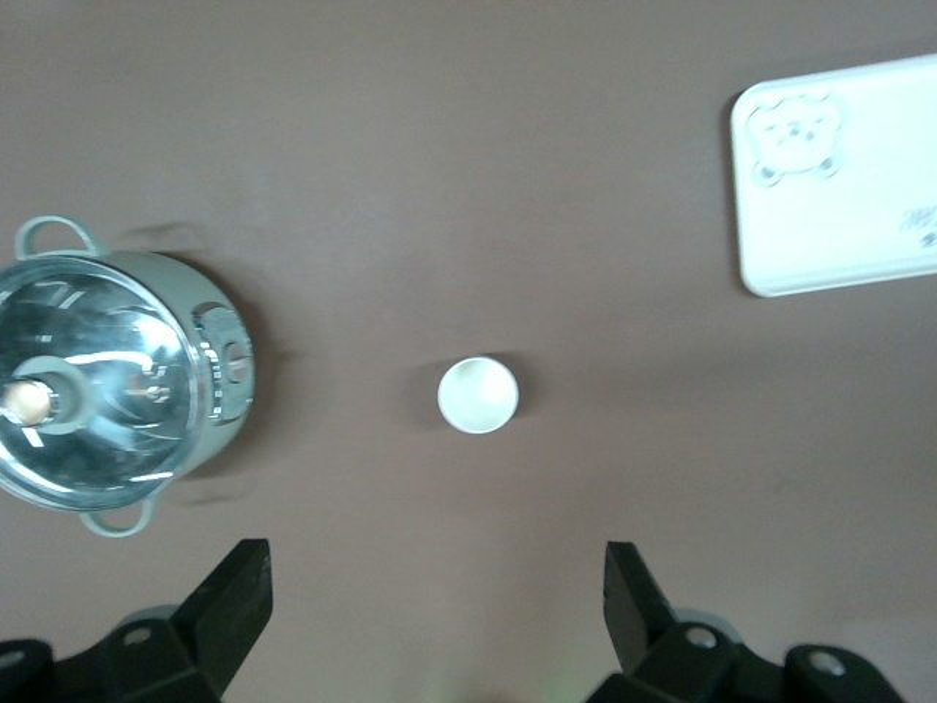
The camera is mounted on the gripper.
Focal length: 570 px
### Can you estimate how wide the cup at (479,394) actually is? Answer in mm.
Around 79 mm, I'd say.

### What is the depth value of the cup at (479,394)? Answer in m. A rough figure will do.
Close to 0.56 m.

